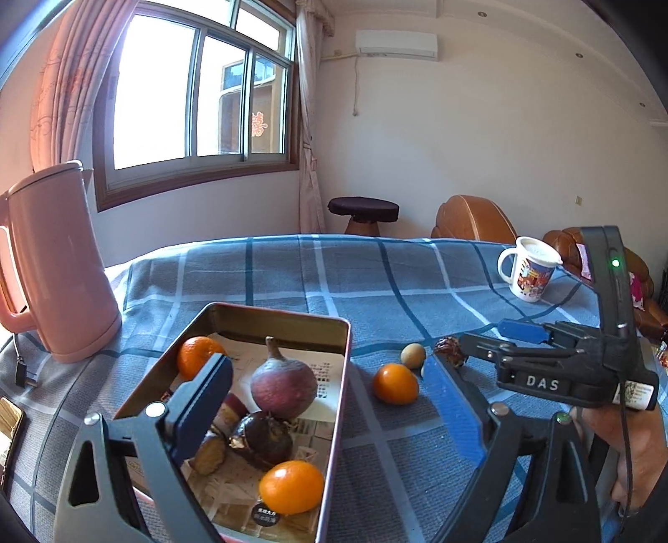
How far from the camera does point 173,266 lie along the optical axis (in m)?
0.330

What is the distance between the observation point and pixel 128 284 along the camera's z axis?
31.4cm

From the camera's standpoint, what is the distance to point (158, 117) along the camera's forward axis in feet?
2.799

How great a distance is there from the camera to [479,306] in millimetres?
345

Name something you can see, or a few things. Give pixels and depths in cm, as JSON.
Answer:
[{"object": "purple fruit", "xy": [284, 386], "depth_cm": 16.6}, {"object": "tin", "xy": [288, 318], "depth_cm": 24.3}]

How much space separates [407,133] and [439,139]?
30.6 centimetres

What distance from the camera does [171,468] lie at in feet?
0.149

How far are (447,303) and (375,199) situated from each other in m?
2.066

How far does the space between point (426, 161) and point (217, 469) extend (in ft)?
8.294

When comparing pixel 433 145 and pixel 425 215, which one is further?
pixel 425 215

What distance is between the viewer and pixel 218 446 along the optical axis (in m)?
0.136

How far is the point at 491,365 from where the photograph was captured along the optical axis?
23.6 cm

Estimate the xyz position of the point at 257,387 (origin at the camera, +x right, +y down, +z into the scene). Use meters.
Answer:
(-0.049, 0.073, 0.168)

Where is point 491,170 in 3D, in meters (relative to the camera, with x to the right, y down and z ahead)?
(1.548, -1.083, 1.855)

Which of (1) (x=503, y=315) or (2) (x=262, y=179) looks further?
(2) (x=262, y=179)

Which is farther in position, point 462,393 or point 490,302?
point 490,302

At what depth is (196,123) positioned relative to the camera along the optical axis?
105.1 centimetres

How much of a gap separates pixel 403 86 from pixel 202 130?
1.853 meters
